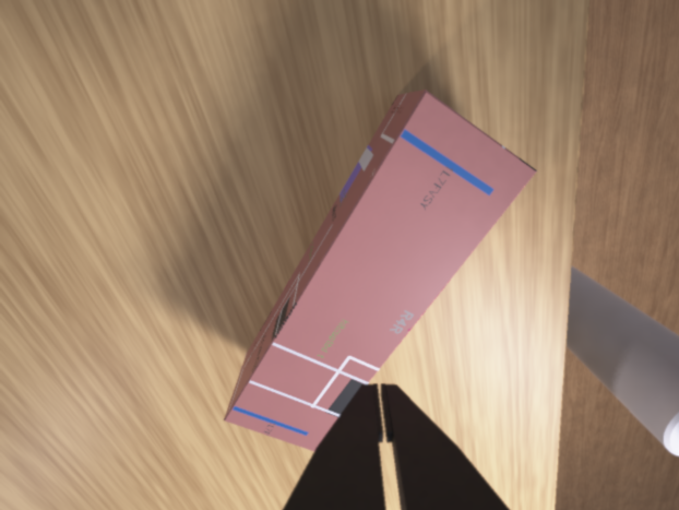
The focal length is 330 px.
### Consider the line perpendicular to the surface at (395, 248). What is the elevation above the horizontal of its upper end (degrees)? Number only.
90

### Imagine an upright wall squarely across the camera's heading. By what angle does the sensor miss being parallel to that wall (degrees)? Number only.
66

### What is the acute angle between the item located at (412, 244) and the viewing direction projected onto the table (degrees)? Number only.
33

